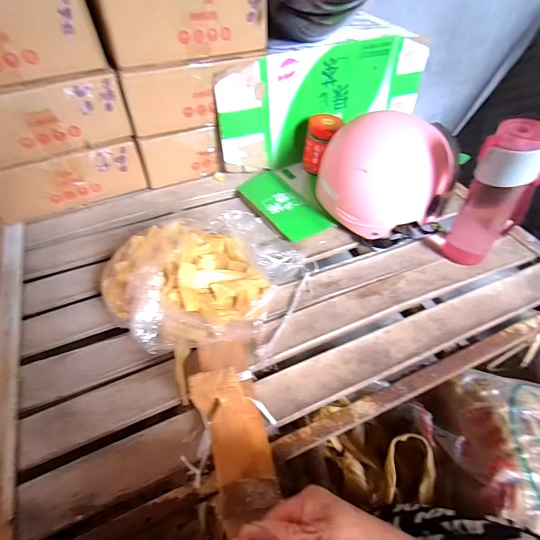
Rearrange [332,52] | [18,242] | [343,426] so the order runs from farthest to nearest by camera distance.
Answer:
[332,52]
[18,242]
[343,426]

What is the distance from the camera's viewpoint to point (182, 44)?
53.4 cm

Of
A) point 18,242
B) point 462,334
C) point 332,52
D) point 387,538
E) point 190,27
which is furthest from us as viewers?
point 332,52

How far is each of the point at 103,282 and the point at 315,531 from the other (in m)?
0.394

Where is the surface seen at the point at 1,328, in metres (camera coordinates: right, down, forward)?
(-0.383, 0.084, 0.467)

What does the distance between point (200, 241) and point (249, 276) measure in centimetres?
9.8

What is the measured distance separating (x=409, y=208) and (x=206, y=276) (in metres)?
0.354

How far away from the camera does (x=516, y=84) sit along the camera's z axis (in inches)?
48.26

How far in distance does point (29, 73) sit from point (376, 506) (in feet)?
2.769

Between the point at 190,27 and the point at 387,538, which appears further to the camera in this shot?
the point at 190,27

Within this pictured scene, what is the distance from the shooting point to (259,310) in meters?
0.475

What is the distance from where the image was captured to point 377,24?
32.39 inches

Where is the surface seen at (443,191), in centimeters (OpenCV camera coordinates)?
(30.0, -13.7, 56.6)

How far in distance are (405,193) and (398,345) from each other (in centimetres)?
25.0

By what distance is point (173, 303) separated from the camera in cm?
43.3

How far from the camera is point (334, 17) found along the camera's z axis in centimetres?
60.1

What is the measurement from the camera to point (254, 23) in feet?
1.844

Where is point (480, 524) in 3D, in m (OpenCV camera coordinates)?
(0.219, 0.266, 0.341)

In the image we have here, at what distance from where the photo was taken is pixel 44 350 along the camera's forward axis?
45.2cm

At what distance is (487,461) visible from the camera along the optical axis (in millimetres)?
480

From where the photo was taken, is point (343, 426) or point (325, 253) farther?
point (325, 253)

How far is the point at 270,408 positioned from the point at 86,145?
21.03 inches

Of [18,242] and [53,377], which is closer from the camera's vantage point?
[53,377]
